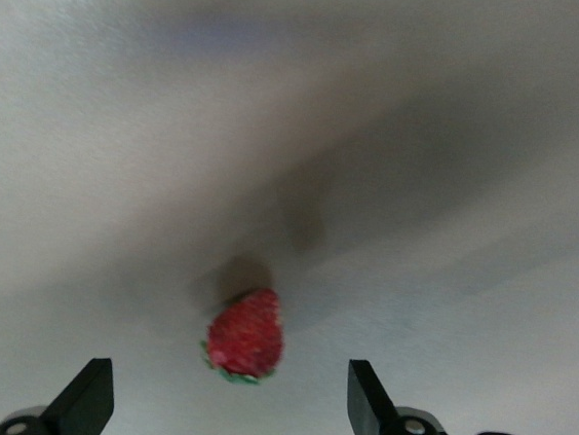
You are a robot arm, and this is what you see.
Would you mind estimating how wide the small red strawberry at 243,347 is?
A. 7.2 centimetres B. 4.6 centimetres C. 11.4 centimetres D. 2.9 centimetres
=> D.
